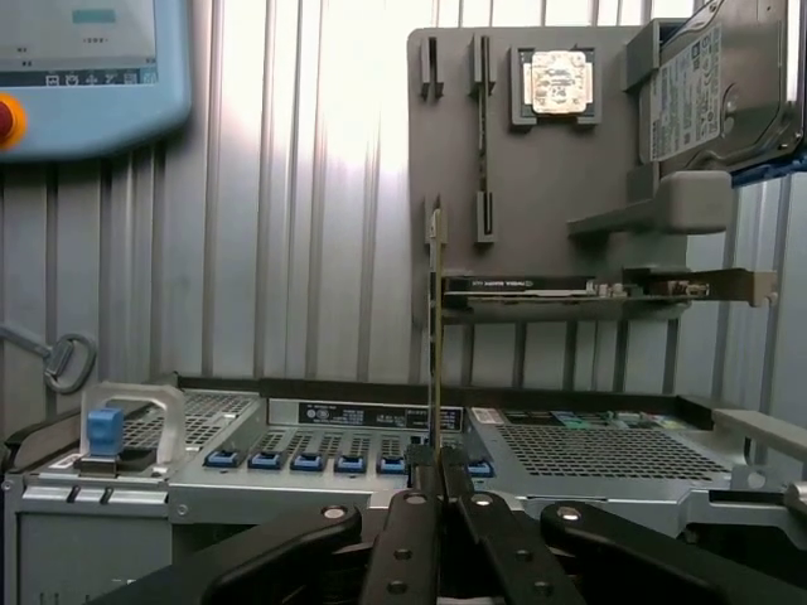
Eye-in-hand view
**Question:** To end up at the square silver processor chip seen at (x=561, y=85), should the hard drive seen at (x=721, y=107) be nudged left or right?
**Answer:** left

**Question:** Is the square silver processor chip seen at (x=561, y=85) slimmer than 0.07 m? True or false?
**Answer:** true

